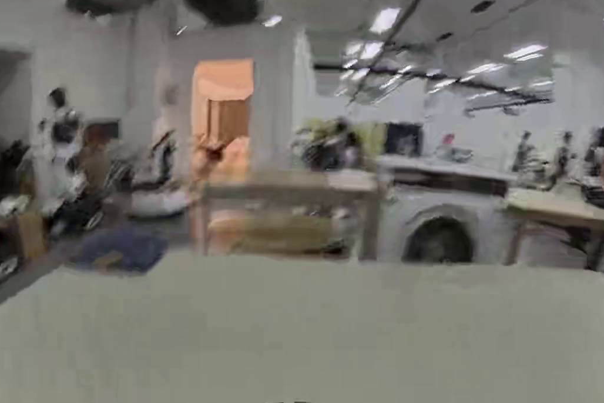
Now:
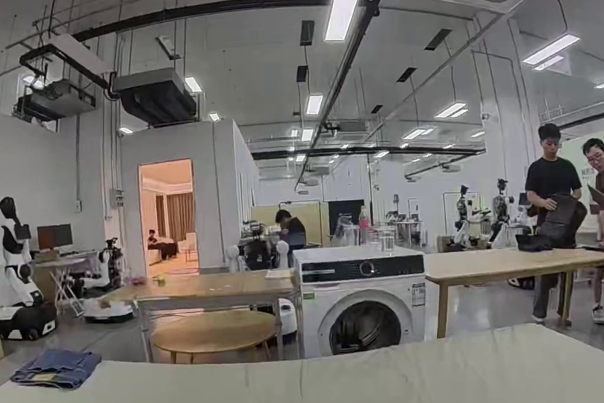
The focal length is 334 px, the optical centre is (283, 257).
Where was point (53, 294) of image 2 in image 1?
[100, 188]
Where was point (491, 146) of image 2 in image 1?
[559, 97]
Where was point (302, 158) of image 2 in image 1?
[361, 76]
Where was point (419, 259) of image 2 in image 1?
[502, 184]
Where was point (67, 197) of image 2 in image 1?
[118, 95]
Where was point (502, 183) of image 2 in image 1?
[567, 136]
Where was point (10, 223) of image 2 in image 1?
[60, 114]
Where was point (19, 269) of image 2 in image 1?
[67, 161]
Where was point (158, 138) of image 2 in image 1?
[217, 38]
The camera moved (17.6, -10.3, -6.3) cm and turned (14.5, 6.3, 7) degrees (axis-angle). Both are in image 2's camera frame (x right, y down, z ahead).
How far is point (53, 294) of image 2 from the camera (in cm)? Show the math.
Same point in image 1: (100, 188)
Lens distortion: too large to triangulate
Estimated depth ≈ 392.9 cm
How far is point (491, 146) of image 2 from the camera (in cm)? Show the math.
Same point in image 1: (559, 97)
Lens distortion: too large to triangulate
Estimated depth ≈ 571.1 cm
